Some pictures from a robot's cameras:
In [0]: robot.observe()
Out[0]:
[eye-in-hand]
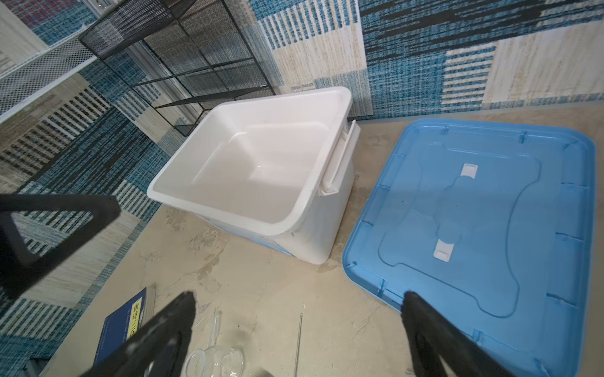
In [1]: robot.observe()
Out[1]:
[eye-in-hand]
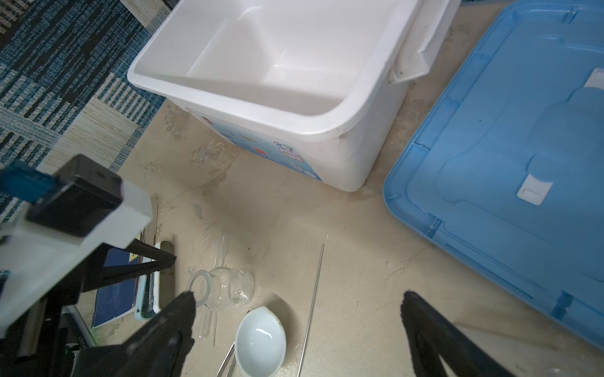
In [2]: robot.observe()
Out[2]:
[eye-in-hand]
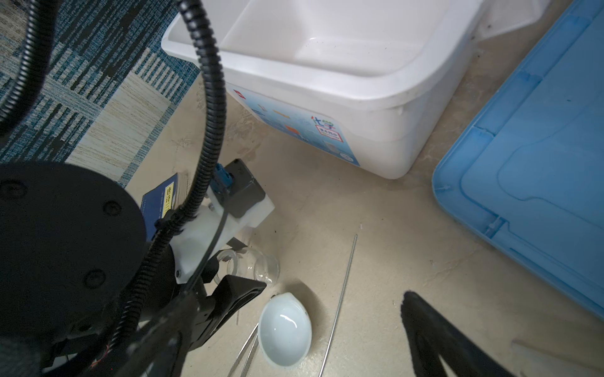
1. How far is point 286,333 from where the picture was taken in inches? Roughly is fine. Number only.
9
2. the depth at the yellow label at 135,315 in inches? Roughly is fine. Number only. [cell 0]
17
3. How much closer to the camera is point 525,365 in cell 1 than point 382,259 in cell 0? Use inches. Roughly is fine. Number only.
6
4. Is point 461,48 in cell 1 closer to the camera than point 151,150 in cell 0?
yes
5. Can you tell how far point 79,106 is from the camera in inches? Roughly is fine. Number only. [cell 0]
22
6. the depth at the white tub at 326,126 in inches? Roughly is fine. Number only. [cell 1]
5
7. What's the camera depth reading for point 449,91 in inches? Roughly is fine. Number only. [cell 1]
11
